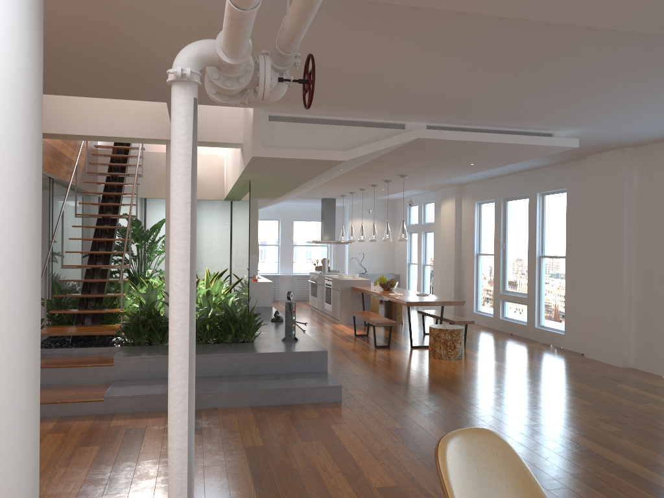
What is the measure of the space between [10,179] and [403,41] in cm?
238

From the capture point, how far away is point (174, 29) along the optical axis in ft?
11.0

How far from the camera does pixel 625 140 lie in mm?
6591

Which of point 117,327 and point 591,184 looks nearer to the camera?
point 117,327

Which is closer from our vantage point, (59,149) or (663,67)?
(663,67)

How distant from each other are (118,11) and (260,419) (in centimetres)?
324

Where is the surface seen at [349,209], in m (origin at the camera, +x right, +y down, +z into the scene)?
(0.47, -1.04, 15.20)

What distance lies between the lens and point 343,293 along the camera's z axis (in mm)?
10700

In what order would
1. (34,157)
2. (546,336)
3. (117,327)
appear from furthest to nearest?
(546,336), (117,327), (34,157)

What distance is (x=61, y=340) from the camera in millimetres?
6528

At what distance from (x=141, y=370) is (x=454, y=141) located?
151 inches

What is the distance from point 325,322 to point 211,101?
654cm

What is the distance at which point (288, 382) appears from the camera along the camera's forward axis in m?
5.45

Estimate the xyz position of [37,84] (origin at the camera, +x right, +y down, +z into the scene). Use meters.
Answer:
(-1.10, -0.61, 2.14)

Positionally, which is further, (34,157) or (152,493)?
(152,493)

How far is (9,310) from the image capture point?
2.04 metres

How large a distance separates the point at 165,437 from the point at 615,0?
13.1ft

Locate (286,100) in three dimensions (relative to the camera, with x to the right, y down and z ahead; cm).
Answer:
(-40, -128, 497)

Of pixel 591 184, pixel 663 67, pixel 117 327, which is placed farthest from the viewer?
pixel 591 184

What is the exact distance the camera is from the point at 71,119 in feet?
19.5

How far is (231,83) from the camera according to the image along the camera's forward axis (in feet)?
8.43

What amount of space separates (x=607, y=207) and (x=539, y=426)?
12.4 feet

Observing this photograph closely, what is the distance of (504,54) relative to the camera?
371cm
